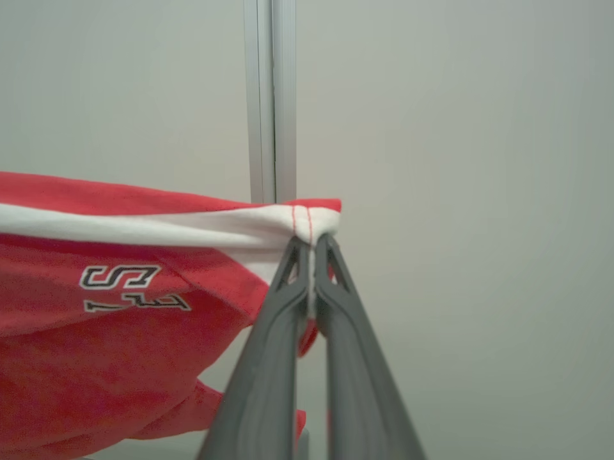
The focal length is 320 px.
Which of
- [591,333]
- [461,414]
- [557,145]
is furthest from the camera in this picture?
[461,414]

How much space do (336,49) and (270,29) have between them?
96 mm

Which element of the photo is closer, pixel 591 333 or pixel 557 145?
pixel 557 145

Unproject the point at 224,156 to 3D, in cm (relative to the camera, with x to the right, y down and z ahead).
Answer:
(-12.3, -11.0, 47.0)

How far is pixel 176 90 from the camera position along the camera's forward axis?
1.503ft

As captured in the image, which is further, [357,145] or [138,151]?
[138,151]

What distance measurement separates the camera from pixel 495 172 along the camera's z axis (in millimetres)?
414

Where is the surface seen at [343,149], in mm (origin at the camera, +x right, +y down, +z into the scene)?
(52, -114, 442)

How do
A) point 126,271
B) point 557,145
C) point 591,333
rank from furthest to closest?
point 591,333 > point 557,145 > point 126,271

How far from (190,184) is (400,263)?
340 mm

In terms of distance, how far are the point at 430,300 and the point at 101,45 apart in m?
0.621

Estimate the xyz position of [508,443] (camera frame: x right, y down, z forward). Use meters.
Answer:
(0.334, 0.355, 0.501)

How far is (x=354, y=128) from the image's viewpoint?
1.423 ft

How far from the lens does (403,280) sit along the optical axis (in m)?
0.468

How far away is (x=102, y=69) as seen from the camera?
1.532 ft

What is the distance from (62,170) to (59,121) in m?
0.078

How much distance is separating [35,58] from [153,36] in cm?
20.7

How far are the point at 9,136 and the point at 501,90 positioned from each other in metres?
0.760

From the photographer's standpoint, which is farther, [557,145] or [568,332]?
[568,332]

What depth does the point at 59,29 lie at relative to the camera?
0.461 meters

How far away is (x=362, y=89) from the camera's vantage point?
1.382 feet

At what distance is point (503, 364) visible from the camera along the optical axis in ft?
1.551

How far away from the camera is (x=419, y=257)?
45.7cm
